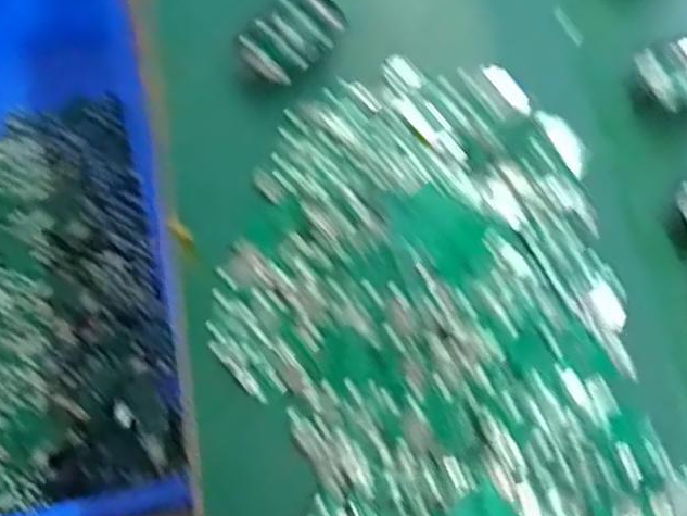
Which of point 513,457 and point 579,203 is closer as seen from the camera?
point 513,457

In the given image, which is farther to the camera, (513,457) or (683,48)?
(683,48)

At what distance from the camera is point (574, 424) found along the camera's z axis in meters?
0.462

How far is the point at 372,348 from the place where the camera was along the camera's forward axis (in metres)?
0.475

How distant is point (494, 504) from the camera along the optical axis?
44.3 centimetres

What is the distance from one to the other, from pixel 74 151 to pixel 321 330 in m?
0.540

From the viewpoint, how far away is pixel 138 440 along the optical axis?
0.810 m

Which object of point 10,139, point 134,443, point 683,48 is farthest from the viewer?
point 10,139

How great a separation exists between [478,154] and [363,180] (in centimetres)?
7.7

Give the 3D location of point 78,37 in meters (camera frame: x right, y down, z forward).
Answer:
(-0.317, -0.261, 0.955)

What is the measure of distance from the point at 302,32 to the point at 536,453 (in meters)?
0.309

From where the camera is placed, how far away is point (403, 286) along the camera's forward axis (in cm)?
47.6

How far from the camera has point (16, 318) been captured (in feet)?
2.707

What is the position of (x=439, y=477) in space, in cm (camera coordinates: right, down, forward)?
(5.3, 12.4, 44.9)

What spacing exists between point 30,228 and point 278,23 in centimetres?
44.9

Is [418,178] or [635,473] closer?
[635,473]

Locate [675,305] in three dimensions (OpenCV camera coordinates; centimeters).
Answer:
(21.4, 3.3, 54.3)

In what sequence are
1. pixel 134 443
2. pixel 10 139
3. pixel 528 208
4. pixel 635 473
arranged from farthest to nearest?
pixel 10 139 > pixel 134 443 > pixel 528 208 > pixel 635 473

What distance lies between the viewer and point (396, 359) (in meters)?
0.472

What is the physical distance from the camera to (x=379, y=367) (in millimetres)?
472

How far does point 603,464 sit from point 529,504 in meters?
0.048

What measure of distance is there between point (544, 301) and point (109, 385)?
1.660ft

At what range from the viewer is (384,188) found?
0.530 meters
